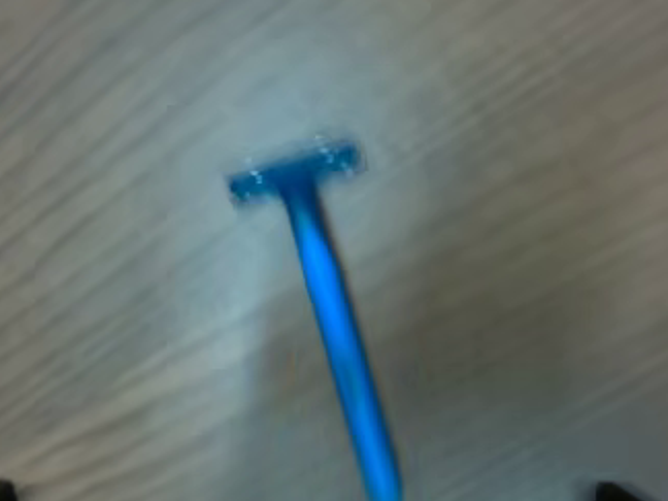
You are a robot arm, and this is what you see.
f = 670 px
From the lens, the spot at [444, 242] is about 21.3 centimetres away.
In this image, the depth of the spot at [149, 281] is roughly 21.7 centimetres.
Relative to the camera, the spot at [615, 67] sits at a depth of 20.9 centimetres.
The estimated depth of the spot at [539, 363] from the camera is 21.3 centimetres.
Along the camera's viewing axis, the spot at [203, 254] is 21.6 centimetres out.
